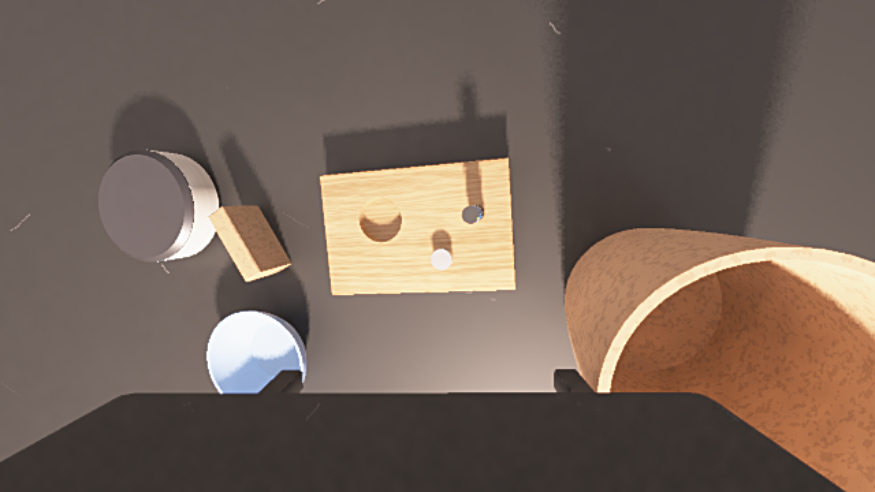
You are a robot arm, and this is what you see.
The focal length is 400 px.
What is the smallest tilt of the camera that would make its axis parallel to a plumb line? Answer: roughly 13°
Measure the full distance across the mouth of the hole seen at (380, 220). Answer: roughly 3.1 cm
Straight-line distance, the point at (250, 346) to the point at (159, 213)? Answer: roughly 12.4 cm
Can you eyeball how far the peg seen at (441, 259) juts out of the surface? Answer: roughly 0.9 cm
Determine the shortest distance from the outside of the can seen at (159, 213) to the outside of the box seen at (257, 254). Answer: roughly 2.0 cm
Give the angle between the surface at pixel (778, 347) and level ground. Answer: roughly 88°
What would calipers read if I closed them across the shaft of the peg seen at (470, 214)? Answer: roughly 1.1 cm
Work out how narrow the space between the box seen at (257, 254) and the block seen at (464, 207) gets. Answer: roughly 4.3 cm
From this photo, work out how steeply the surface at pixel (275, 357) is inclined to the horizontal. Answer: roughly 0°
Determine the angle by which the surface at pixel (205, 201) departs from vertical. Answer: roughly 0°
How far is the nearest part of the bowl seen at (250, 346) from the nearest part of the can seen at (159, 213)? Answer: roughly 6.2 cm
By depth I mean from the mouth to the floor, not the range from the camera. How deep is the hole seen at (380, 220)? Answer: roughly 0.9 cm
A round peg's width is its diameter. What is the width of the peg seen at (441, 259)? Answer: roughly 1.4 cm
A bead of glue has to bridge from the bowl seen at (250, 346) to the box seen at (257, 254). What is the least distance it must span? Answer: roughly 2.4 cm
